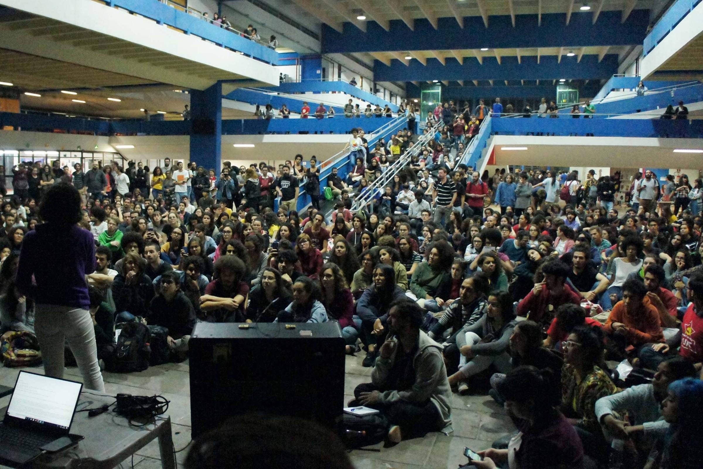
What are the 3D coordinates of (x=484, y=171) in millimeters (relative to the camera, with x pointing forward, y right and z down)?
(18984, 4173, -1983)

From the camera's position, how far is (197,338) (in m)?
3.24

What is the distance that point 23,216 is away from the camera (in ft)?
35.3

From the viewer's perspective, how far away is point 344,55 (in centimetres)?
2980

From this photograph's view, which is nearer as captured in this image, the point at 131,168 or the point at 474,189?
the point at 474,189

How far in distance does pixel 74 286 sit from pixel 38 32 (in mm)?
12158

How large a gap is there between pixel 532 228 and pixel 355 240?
2.58 meters

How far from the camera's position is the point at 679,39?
1305cm

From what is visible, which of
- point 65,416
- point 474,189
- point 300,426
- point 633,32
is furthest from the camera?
point 633,32

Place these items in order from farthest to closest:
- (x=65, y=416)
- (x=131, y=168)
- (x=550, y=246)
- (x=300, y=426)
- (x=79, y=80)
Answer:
1. (x=79, y=80)
2. (x=131, y=168)
3. (x=550, y=246)
4. (x=65, y=416)
5. (x=300, y=426)

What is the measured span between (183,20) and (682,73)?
44.0 ft

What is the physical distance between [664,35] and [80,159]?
18.7 meters

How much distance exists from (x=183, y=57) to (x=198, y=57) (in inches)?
24.0

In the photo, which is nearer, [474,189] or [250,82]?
[474,189]

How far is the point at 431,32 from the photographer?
85.3 ft

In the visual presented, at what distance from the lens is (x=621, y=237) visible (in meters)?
7.41

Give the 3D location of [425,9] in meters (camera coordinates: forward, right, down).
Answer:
(23.66, 2.91, -8.81)

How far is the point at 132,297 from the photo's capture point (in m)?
6.29

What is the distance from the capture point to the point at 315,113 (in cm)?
2191

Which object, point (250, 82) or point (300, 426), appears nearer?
point (300, 426)

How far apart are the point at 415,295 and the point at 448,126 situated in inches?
529

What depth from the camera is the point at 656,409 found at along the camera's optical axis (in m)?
3.71

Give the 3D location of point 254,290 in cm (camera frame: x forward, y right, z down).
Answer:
(616, -99, 57)
